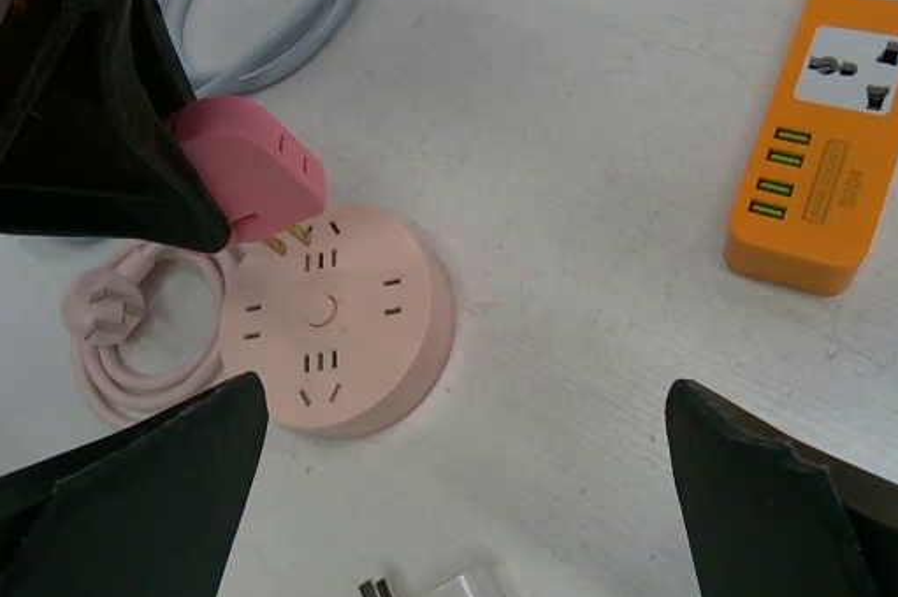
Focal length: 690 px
Would pushing the pink plug adapter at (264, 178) to the right, as seen from the camera, move it toward the orange power strip? yes
If you cut the photo in half but wanted to keep the pink plug adapter, which half would you keep, left or right? left
